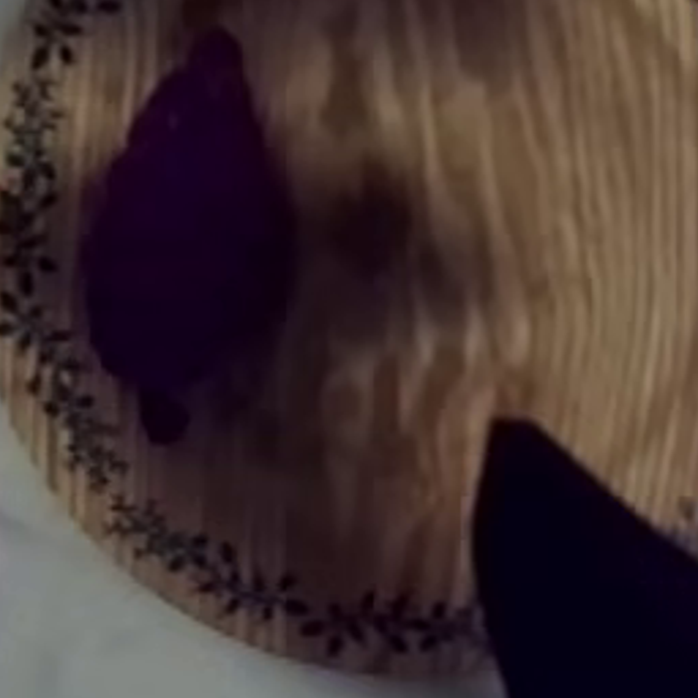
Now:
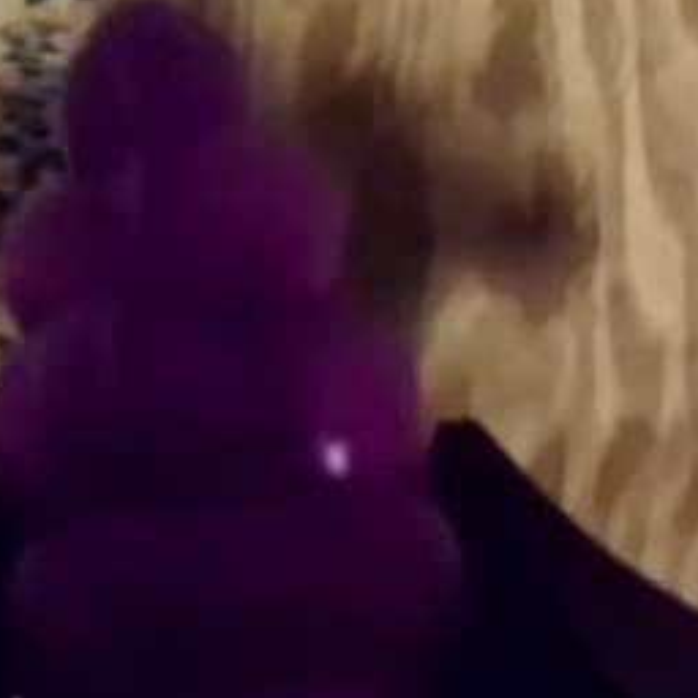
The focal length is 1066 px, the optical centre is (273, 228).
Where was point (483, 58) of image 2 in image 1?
[326, 97]
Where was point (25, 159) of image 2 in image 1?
[27, 170]
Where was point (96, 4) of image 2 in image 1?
[76, 67]
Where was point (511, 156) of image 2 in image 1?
[345, 163]
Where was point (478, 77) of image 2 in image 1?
[323, 110]
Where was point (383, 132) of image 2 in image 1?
[261, 149]
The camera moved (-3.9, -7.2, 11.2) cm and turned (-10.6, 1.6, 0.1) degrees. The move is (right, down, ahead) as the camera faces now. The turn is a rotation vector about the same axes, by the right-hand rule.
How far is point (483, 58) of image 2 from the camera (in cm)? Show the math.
Same point in image 1: (326, 97)
Lens distortion: small
Corrected for the turn = (326, 97) rotated by (10.6, -1.6, -0.1) degrees = (297, -110)
Disparity in x = 297 - 483 = -186 px
Pixels from centre = 297 - 273 = 24 px
Depth = (focal length · move right - pixels from centre · move ahead) / disparity = (1066 · (-3.9) - 24 · 11.2) / (-186) = (-4157.4 - 268.8) / (-186) = -4426.2 / (-186) = 23.8 cm
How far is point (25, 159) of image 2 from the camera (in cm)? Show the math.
Same point in image 1: (27, 170)
Lens distortion: small
Corrected for the turn = (27, 170) rotated by (10.6, -1.6, -0.1) degrees = (-12, -33)
Disparity in y = -33 - 159 = -192 px
Pixels from centre = -33 - 228 = -261 px
Depth = (focal length · move down - pixels from centre · move ahead) / disparity = (1066 · (-7.2) - (-261) · 11.2) / (-192) = (-7675.2 - (-2923.2)) / (-192) = -4752 / (-192) = 24.8 cm
